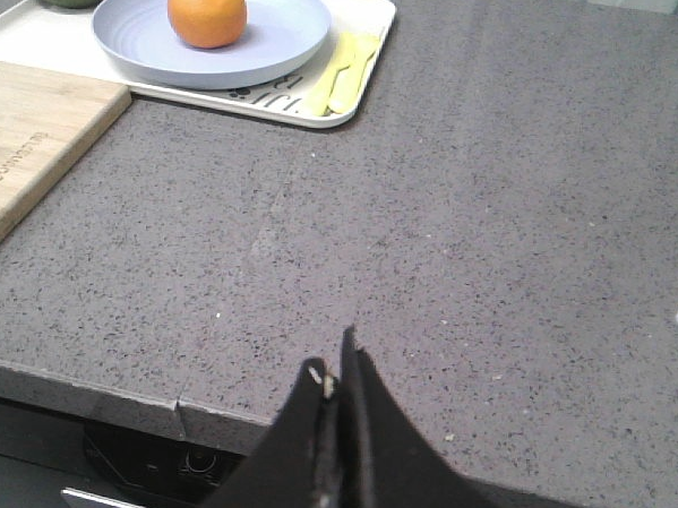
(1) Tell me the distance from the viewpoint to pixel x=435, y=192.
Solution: Depth: 0.416 m.
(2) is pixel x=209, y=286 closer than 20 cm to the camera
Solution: no
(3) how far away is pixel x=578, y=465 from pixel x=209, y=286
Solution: That's roughly 0.222 m.
